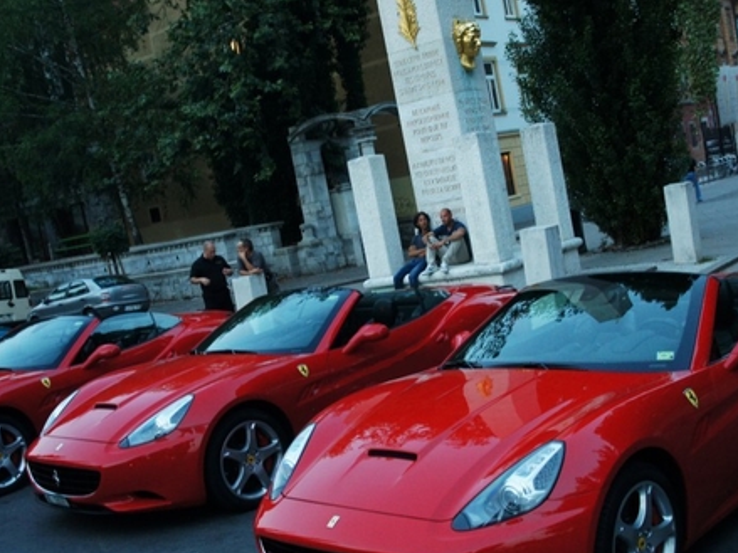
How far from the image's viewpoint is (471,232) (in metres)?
14.6

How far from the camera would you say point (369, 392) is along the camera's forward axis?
16.9 ft

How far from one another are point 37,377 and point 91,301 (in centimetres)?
1764

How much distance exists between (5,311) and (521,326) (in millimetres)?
24244

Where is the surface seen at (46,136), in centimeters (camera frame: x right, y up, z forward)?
(-1055, 456, 3194)

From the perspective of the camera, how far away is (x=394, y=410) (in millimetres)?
4665

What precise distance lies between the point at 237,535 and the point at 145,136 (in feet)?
84.9

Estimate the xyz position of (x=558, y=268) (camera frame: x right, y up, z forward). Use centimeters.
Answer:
(250, 11, 1299)

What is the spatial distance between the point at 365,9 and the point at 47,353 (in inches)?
934

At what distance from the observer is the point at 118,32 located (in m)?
34.0

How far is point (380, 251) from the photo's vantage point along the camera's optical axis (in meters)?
15.1

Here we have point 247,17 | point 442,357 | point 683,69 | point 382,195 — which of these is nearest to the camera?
point 442,357

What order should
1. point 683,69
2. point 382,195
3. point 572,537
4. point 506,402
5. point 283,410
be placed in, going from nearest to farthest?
1. point 572,537
2. point 506,402
3. point 283,410
4. point 382,195
5. point 683,69

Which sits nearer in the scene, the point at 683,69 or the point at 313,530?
the point at 313,530

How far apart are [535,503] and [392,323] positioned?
3.68 m

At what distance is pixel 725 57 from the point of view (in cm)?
6146

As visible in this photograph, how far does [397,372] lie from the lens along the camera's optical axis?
7.15 metres

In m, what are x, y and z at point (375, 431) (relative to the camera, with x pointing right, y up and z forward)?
(0.03, -0.70, 4.46)

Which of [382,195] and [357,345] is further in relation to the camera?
[382,195]

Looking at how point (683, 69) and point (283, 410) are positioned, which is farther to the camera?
point (683, 69)

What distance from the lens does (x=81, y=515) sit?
6733 mm

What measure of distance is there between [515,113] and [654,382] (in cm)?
3896

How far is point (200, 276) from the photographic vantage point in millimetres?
13061
